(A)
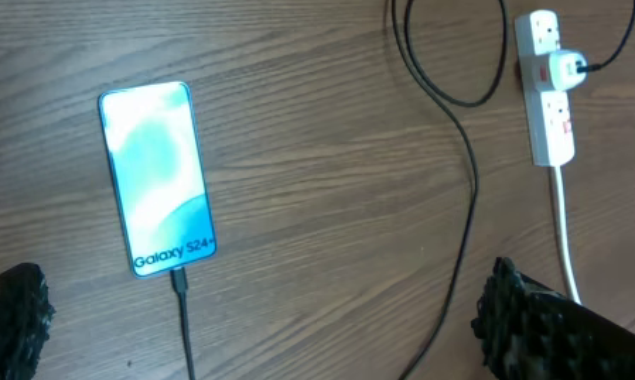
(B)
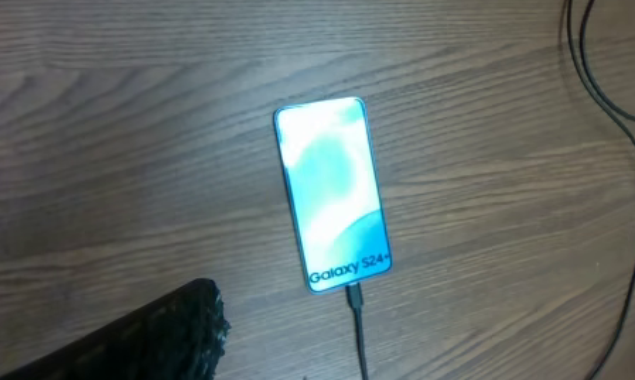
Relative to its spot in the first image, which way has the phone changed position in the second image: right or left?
Right.

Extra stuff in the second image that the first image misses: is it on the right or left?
Left.

